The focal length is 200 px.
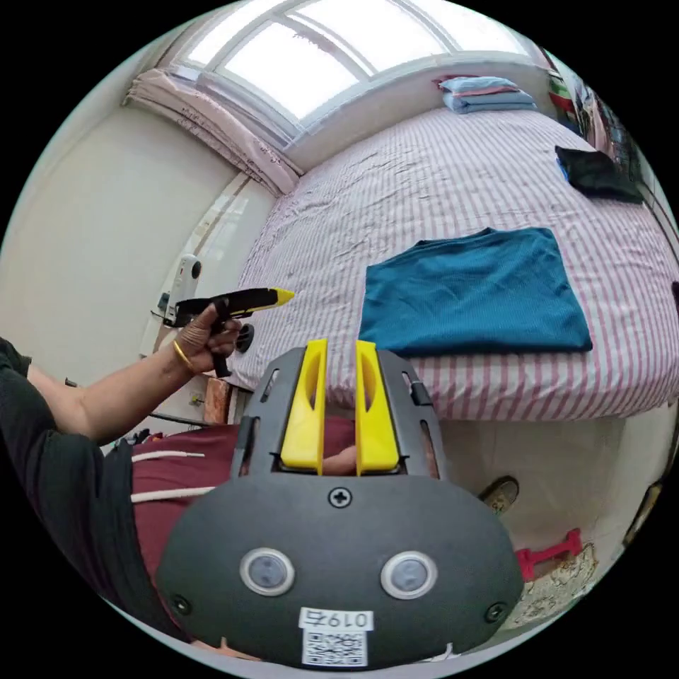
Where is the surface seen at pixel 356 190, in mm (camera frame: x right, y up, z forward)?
(82, 961, 1010)

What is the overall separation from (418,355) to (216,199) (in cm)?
241.4

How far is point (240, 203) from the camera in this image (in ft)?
5.476

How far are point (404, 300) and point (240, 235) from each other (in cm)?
193.6

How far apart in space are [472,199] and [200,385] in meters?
2.237

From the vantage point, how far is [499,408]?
1.174ft

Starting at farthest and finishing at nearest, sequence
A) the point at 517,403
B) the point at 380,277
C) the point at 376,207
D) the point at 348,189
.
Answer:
the point at 348,189 > the point at 376,207 > the point at 380,277 > the point at 517,403

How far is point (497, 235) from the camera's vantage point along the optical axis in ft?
1.364

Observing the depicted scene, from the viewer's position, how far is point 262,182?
1.793 meters

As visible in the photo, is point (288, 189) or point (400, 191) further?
point (288, 189)

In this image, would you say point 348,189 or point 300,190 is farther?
point 300,190

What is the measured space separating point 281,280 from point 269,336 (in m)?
0.383

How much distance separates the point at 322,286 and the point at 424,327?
22.13 inches

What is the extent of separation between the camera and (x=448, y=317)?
17.93 inches

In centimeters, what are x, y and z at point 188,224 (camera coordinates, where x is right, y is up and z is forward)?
(-147.9, 115.0, 132.3)

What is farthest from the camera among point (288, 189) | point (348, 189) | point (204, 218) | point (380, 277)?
point (288, 189)

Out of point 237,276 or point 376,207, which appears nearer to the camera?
point 376,207

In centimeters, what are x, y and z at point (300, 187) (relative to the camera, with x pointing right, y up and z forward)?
(-46.3, 170.6, 171.7)

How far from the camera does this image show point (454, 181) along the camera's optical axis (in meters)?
0.581

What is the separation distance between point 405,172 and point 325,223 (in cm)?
56.7

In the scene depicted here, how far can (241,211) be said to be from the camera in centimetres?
168.1

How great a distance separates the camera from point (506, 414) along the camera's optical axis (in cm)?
35.5

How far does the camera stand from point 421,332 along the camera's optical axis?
476 mm
